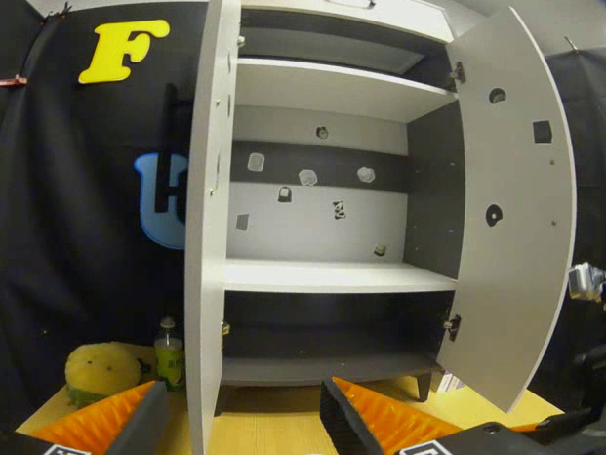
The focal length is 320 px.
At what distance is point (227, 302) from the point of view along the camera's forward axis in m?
0.78

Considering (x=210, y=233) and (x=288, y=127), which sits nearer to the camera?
(x=210, y=233)

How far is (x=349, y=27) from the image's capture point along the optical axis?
1.909 feet

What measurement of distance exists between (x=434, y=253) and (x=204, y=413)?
2.057 ft

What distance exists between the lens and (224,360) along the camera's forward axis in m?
0.56

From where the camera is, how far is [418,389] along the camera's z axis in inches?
23.68

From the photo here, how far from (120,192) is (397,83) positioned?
770mm

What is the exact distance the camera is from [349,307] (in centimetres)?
82.5

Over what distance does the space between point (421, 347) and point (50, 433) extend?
2.494 feet

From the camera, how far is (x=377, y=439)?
0.283ft

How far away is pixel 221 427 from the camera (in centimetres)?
48.4

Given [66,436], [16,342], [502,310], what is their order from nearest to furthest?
[66,436], [502,310], [16,342]

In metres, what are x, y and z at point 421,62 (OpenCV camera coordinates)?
(0.351, -0.506, 0.708)

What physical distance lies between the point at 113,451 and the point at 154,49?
1.08 m

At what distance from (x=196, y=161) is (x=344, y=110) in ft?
2.12

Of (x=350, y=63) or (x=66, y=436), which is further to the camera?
(x=350, y=63)

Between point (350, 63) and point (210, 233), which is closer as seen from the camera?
point (210, 233)

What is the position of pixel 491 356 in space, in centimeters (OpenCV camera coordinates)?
(35.9, 25.2, 44.8)

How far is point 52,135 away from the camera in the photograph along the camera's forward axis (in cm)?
67.5

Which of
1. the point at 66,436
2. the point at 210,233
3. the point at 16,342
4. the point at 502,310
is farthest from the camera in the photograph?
the point at 16,342

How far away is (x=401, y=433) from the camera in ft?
0.29

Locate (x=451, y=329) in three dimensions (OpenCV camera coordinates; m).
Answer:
(0.327, 0.235, 0.581)

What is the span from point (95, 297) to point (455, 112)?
43.65 inches
